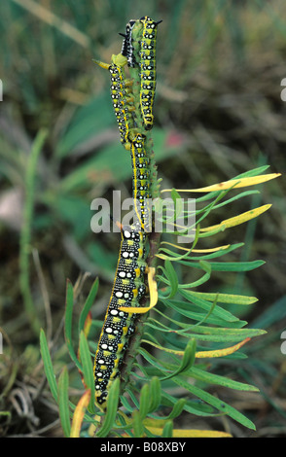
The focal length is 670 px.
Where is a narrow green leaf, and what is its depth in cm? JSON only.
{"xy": [69, 324], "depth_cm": 24.8}
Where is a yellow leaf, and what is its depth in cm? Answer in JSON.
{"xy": [232, 184], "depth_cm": 21.7}
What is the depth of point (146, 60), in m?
0.200
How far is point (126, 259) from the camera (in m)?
0.230
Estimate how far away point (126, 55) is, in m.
0.209
